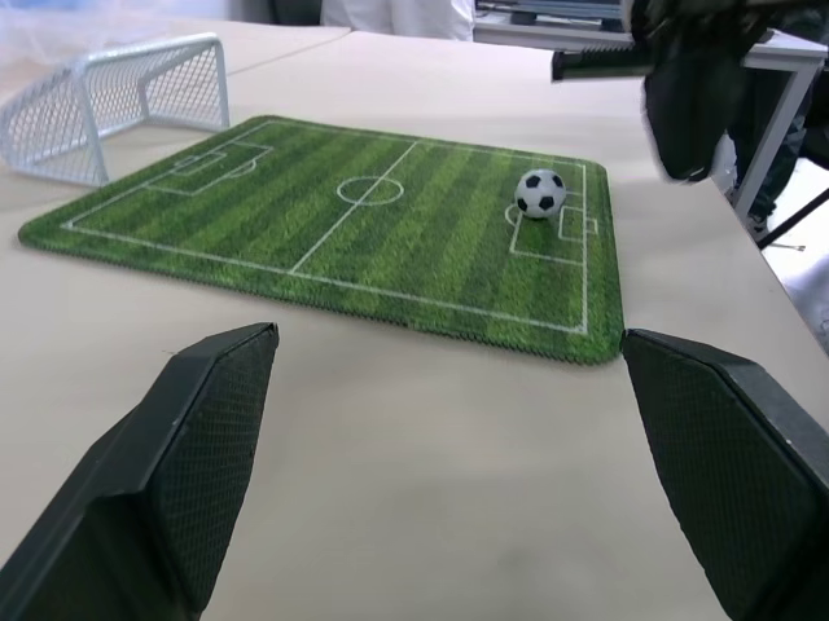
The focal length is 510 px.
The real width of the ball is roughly 24mm.
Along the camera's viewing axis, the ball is 233mm out.
